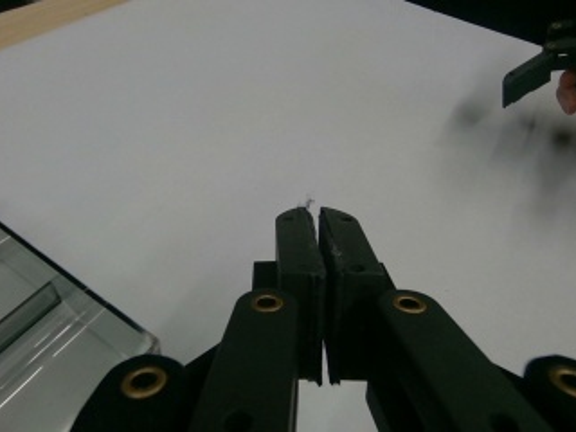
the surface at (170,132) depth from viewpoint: 27.2 cm.
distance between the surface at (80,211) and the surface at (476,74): 37.9 cm.
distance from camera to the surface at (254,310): 6.9 cm.
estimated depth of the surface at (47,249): 20.1 cm.
